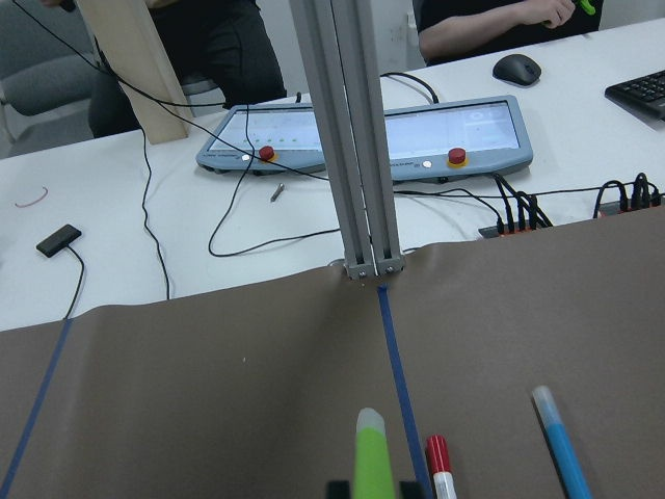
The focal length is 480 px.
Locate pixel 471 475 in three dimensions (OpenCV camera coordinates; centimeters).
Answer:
(11.6, 19.0, 40.0)

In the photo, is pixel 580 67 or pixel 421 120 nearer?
pixel 421 120

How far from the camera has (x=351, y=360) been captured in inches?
19.67

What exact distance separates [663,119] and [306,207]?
0.665 m

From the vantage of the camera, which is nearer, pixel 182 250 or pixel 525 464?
pixel 525 464

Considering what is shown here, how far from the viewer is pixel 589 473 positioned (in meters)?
0.384

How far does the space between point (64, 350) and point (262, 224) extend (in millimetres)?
381

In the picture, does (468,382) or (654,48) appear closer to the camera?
(468,382)

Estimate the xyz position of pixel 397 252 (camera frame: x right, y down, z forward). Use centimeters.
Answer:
(7.4, 0.5, 55.0)

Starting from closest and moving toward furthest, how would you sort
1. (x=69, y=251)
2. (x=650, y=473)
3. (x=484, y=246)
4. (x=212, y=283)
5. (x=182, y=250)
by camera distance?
(x=650, y=473), (x=484, y=246), (x=212, y=283), (x=182, y=250), (x=69, y=251)

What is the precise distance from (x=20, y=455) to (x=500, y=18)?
1245 mm

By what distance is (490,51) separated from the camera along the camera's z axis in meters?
1.253

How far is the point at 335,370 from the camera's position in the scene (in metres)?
0.494

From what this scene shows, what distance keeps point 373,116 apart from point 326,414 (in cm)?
28.4

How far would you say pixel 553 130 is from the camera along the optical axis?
0.900 m

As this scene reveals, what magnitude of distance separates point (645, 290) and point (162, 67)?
99.2 centimetres

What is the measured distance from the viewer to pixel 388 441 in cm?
43.3

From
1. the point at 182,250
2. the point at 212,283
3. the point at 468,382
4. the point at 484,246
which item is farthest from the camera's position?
the point at 182,250

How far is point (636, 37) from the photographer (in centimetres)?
109.1

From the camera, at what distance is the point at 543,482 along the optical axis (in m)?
0.385

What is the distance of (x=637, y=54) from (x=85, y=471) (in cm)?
124.3

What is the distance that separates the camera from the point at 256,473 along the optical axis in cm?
43.3

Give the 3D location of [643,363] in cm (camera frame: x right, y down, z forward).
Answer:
(28.7, 10.7, 44.2)
